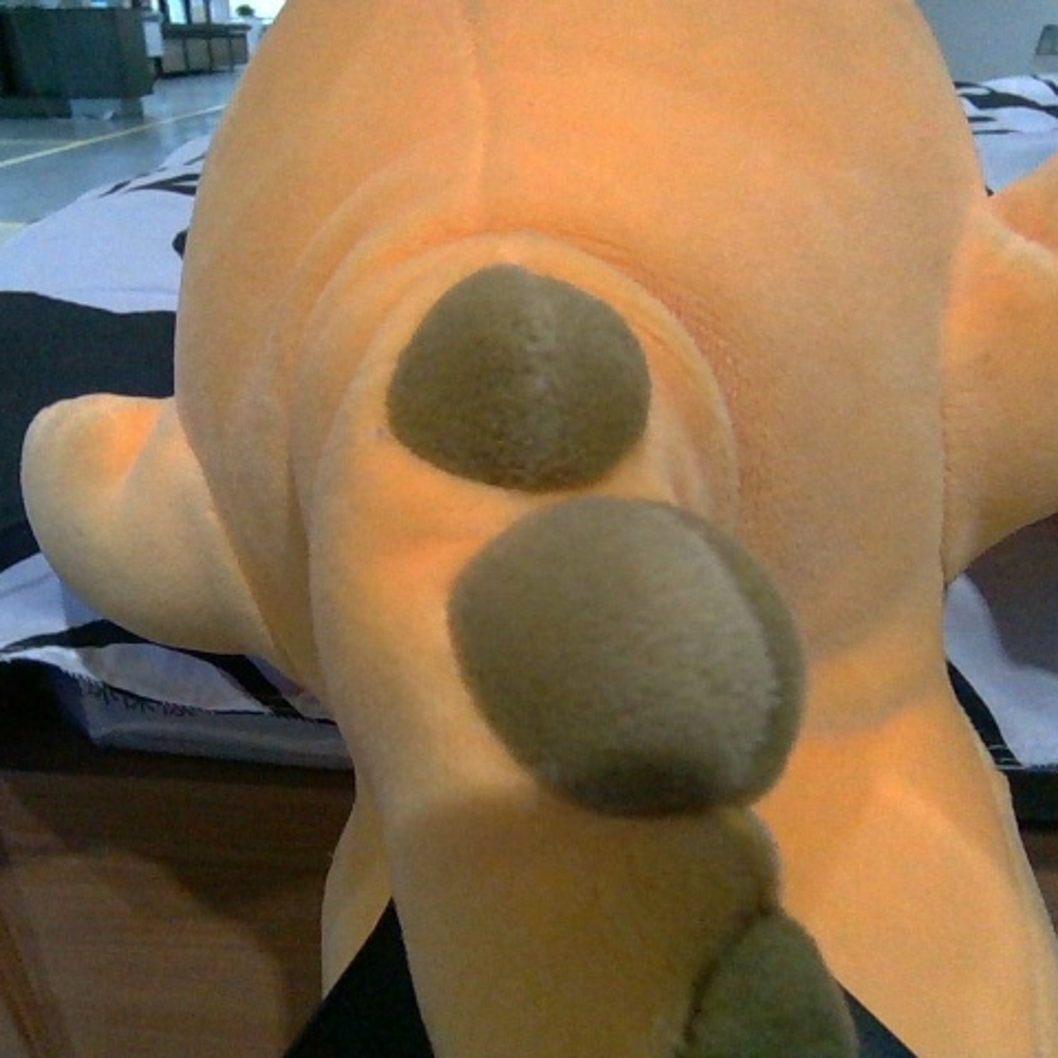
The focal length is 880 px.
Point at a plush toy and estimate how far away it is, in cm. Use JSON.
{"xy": [450, 490], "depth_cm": 6.3}
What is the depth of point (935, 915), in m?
0.10
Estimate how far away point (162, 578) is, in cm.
11.7
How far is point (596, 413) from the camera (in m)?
0.06
